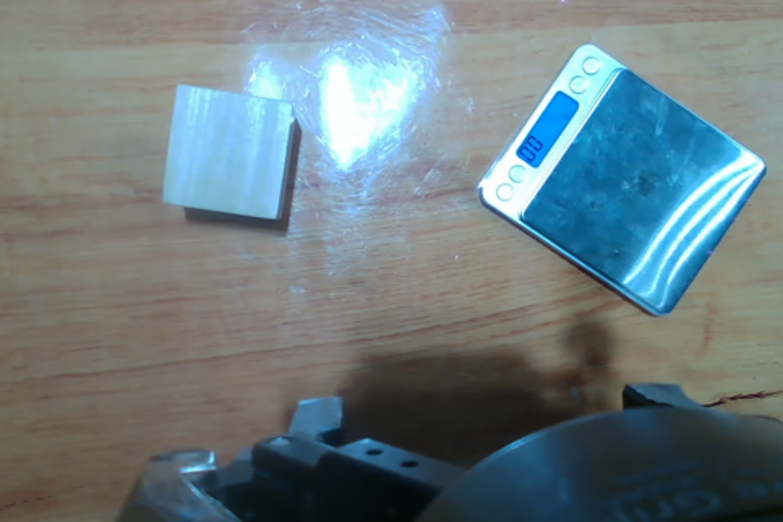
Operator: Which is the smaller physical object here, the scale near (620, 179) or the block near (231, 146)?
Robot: the block
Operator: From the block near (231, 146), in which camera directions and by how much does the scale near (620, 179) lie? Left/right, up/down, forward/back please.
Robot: 21.0 centimetres right; 1.3 centimetres down; 4.1 centimetres forward
